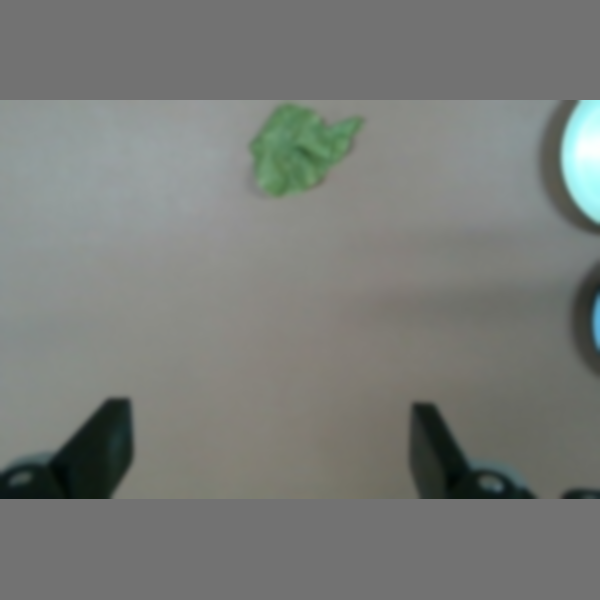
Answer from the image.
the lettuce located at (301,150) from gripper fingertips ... 44.1 cm
